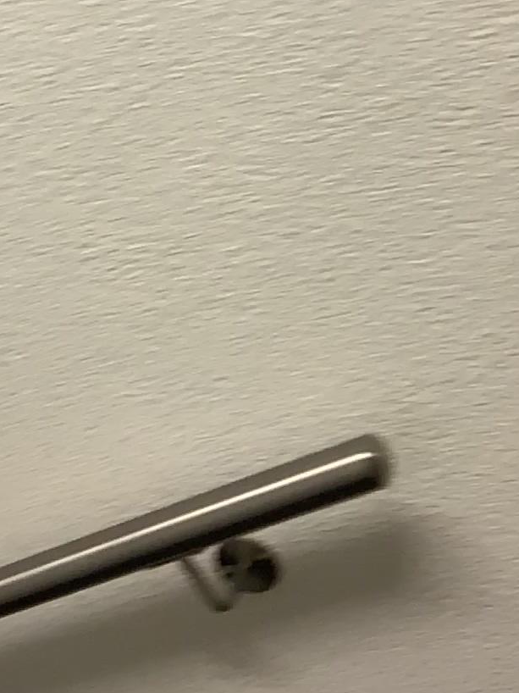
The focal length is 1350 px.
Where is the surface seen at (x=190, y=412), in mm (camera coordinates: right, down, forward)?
(-59, 55, 1173)

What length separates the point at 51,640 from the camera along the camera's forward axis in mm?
1332

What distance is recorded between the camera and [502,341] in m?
1.04

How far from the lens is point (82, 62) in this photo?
1025 millimetres

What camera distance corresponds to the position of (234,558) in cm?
120

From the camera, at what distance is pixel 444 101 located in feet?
3.14

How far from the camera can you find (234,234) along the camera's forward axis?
1.06 metres

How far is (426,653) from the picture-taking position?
120cm

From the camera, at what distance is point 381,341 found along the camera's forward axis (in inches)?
42.2

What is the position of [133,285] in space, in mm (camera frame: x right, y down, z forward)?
(-104, -50, 1113)

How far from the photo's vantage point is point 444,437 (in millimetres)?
1101

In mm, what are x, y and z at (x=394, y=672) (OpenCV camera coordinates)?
(116, 278, 1225)
